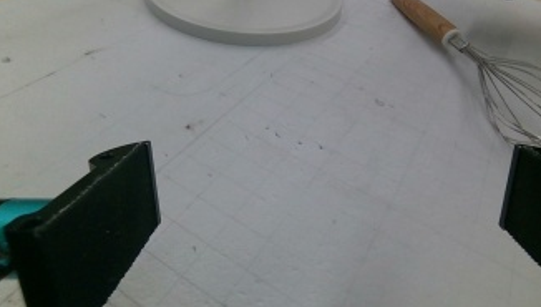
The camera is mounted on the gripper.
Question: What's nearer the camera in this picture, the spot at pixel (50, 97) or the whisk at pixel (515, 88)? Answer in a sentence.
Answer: Out of the spot at pixel (50, 97) and the whisk at pixel (515, 88), closest to the camera is the spot at pixel (50, 97).

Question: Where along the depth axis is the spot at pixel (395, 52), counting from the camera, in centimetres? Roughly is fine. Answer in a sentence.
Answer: The spot at pixel (395, 52) lies at roughly 34 centimetres from the camera.

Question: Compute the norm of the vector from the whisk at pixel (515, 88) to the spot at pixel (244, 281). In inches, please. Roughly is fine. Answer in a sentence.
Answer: The spot at pixel (244, 281) lies at a distance from the whisk at pixel (515, 88) of about 12 inches.

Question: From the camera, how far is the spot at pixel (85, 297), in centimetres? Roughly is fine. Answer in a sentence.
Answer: The estimated depth of the spot at pixel (85, 297) from the camera is 7 centimetres.

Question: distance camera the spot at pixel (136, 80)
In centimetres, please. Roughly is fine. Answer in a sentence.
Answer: The z-distance from the camera to the spot at pixel (136, 80) is 27 centimetres.

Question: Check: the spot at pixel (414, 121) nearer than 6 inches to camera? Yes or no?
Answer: no

